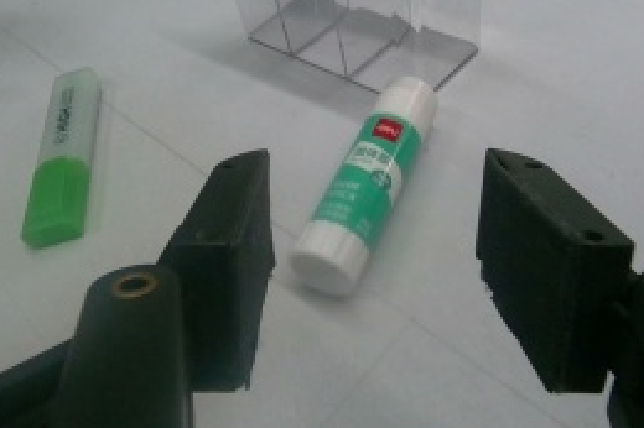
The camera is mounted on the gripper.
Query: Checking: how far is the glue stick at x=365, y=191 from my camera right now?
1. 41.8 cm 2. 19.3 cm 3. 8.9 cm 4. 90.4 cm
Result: 2
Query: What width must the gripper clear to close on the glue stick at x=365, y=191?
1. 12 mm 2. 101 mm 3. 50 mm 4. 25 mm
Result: 4
